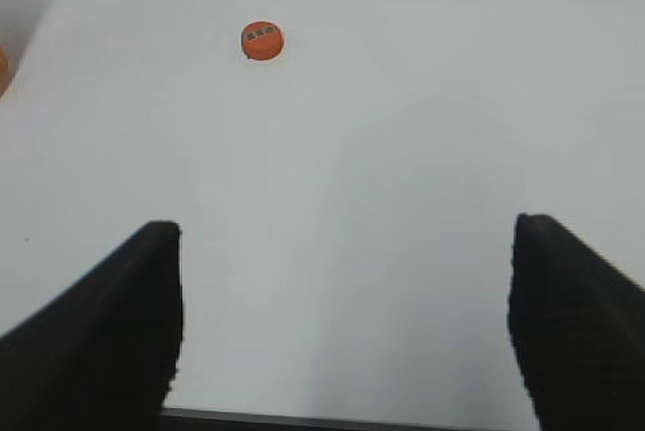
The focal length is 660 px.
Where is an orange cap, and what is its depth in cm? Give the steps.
Pixel: (263, 40)
Edge pixels: (242, 40), (283, 40)
Span in pixels = 283 − 242 = 41 px
True span ≈ 3.0 cm
Distance = focal length × true span / span in pixels = 660 × 3.0 / 41 = 48.3 cm
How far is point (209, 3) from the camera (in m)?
0.513
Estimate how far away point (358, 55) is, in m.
0.483
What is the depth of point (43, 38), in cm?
48.5
